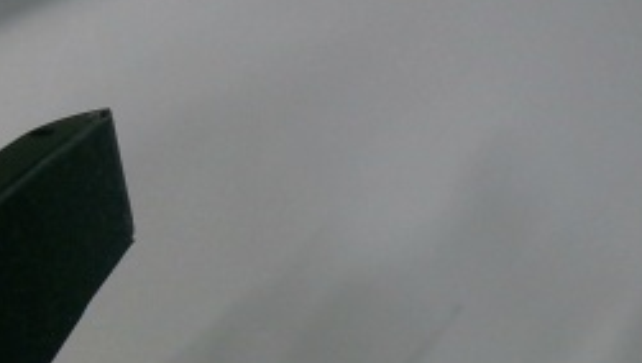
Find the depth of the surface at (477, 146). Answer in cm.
16.1

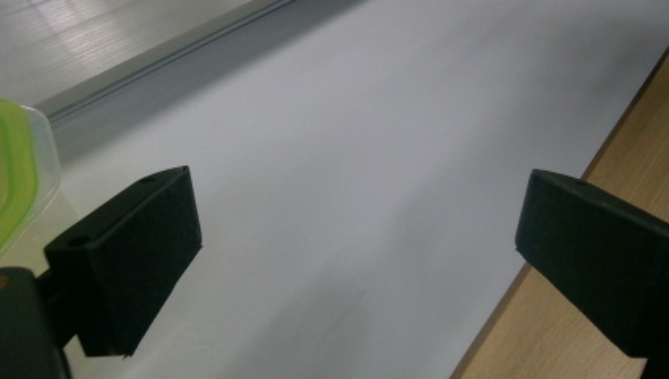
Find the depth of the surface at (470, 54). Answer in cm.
24.3

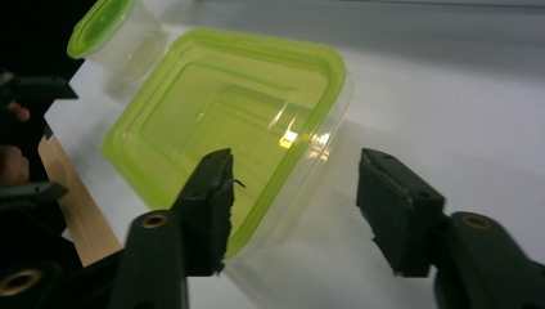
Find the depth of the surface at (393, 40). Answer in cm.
17.2

